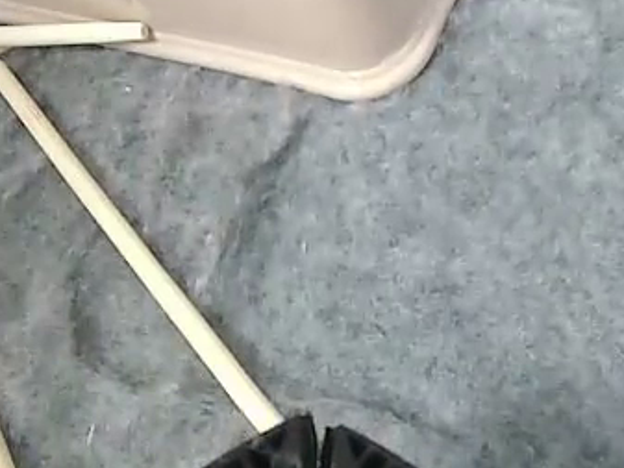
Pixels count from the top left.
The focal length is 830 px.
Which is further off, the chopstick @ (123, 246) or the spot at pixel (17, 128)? The spot at pixel (17, 128)
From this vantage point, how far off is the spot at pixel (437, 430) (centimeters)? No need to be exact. 17 cm
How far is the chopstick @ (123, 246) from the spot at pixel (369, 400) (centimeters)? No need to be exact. 7 cm
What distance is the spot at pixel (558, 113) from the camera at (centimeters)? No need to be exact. 19 cm
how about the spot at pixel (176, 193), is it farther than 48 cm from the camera No
